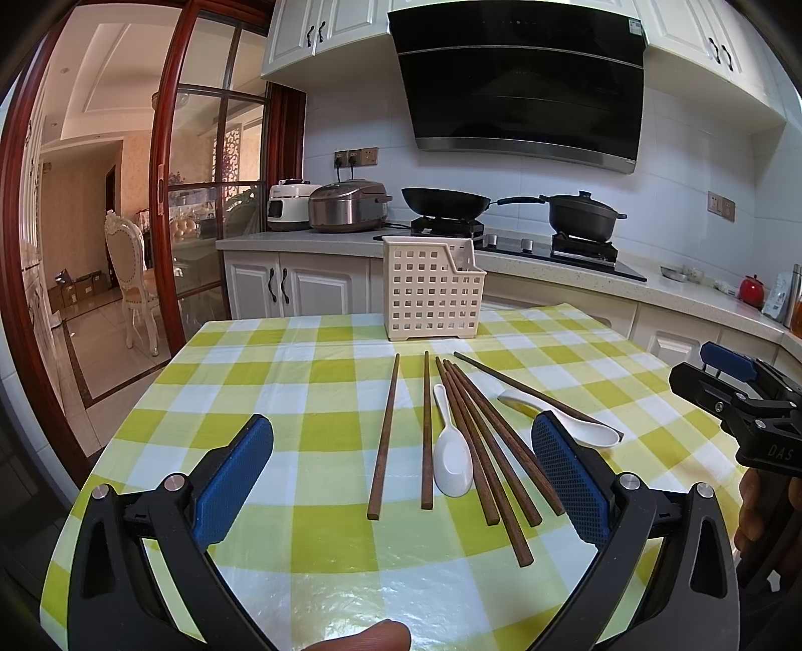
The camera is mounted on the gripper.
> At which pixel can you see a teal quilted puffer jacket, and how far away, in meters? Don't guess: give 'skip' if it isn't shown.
skip
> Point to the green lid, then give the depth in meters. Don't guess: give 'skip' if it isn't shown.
skip
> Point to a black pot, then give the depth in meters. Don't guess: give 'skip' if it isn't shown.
(582, 216), 0.746 metres
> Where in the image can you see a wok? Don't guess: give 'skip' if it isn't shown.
(446, 203)
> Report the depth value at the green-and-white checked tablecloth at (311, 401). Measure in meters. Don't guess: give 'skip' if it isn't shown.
0.315 metres
